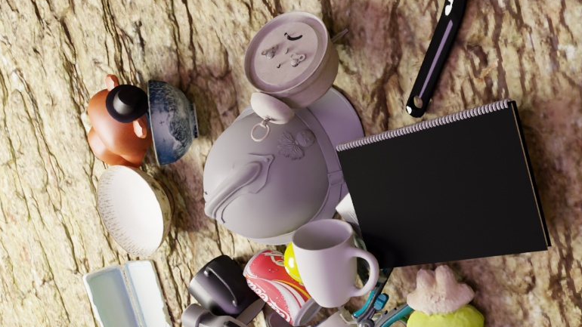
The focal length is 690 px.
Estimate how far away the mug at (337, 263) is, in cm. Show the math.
Edges: (307, 223), (345, 303)
Actual span ≈ 10.4 cm
Span in pixels = sqrt((345 - 307)^2 + (303 - 223)^2) = 89 px
Depth = focal length * actual span / span in pixels = 690 * 10.4 / 89 = 80.6 cm
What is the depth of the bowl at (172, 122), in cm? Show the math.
Edges: (152, 79), (166, 165)
Actual span ≈ 11.8 cm
Span in pixels = sqrt((166 - 152)^2 + (165 - 79)^2) = 87 px
Depth = focal length * actual span / span in pixels = 690 * 11.8 / 87 = 93.6 cm
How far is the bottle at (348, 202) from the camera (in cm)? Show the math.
Edges: (444, 116), (360, 234)
Actual span ≈ 16.1 cm
Span in pixels = sqrt((444 - 360)^2 + (234 - 116)^2) = 145 px
Depth = focal length * actual span / span in pixels = 690 * 16.1 / 145 = 76.6 cm
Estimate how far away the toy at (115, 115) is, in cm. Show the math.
Edges: (111, 74), (111, 165)
Actual span ≈ 13.1 cm
Span in pixels = 165 - 74 = 91 px
Depth = focal length * actual span / span in pixels = 690 * 13.1 / 91 = 99.3 cm
